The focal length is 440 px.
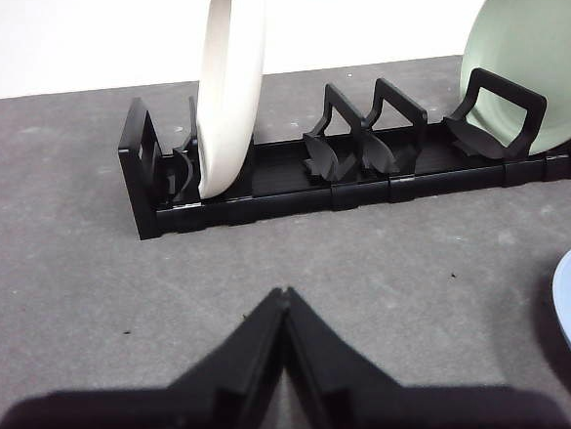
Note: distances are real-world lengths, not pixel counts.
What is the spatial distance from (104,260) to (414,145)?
0.266m

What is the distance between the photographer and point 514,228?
0.350m

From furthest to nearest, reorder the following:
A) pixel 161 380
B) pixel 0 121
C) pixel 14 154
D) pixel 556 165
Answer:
pixel 0 121 > pixel 14 154 > pixel 556 165 > pixel 161 380

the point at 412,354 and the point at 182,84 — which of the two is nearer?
the point at 412,354

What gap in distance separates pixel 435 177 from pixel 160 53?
1.626ft

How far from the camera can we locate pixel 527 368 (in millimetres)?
243

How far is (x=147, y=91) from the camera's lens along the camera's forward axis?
2.216 feet

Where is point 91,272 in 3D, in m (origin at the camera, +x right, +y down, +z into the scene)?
(-0.141, 0.042, 0.323)

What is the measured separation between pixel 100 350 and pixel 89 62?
55.2 cm

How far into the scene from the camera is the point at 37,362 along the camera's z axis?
0.259 metres

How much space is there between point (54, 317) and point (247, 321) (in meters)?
0.234

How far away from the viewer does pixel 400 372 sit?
24.4cm

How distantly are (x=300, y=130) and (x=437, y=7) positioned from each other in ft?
1.265

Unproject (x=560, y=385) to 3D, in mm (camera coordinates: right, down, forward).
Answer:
(144, 89, 234)

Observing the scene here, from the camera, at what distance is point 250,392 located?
3.06 inches

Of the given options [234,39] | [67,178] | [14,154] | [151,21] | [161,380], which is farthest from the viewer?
[151,21]

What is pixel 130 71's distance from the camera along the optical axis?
27.42 inches

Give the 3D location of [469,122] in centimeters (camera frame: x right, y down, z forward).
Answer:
(19.5, -9.7, 47.2)

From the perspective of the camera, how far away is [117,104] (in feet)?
2.072

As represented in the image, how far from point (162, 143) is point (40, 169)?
5.10 inches

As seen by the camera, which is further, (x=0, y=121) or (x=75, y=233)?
(x=0, y=121)

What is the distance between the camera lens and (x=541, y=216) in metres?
0.361

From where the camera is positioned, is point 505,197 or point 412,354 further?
point 505,197
